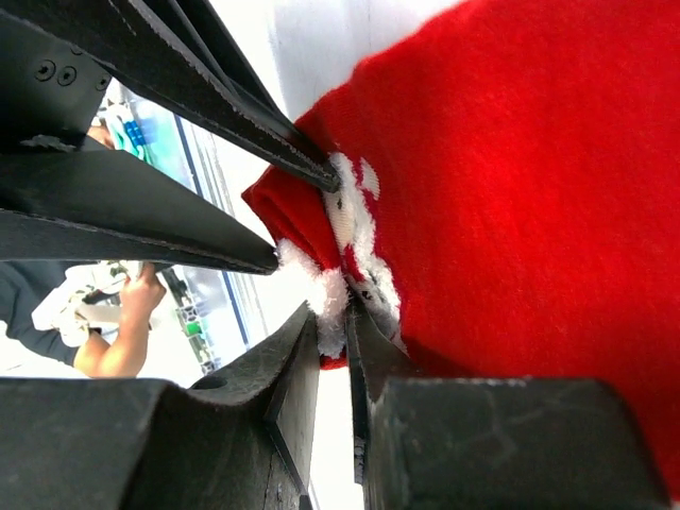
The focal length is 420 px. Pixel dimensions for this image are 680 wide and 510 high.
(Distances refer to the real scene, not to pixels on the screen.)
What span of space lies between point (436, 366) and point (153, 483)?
3.02 inches

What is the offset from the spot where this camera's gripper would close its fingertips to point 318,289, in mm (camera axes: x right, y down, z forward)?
(-4, -7, -21)

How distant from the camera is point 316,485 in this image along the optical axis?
33.2cm

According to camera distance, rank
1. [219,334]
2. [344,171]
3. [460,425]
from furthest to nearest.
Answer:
[219,334] → [344,171] → [460,425]

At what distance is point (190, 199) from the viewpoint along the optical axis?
0.458 feet

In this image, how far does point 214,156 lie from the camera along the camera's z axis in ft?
0.929

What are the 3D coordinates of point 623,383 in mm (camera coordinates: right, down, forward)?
(41, 19, 61)

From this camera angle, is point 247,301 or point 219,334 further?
point 219,334

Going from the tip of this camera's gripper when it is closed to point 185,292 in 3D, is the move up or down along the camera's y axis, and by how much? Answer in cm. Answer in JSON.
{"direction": "down", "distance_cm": 6.0}

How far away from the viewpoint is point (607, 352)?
63 millimetres

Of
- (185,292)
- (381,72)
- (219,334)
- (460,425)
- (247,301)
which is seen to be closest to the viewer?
(460,425)

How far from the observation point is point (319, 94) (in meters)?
0.133

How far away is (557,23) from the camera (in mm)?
61

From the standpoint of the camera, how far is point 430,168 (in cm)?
8.5

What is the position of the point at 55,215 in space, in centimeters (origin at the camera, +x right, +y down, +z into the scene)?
(-6.8, -0.9, 9.6)

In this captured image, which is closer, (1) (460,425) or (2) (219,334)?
(1) (460,425)

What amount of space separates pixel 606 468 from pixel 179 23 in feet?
0.396

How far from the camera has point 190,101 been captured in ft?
0.304

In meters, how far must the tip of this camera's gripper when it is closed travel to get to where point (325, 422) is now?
0.127

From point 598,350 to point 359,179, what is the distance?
70 millimetres

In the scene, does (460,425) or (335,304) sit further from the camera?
(335,304)

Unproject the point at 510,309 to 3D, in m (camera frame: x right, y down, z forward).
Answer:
(0.030, 0.010, 0.077)

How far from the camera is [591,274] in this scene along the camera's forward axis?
0.211 feet

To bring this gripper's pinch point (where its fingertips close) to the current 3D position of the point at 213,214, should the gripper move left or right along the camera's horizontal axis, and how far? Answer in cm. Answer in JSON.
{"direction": "left", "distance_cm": 4.0}

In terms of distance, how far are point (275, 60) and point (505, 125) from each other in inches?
4.39

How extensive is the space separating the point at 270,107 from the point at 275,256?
1.89 inches
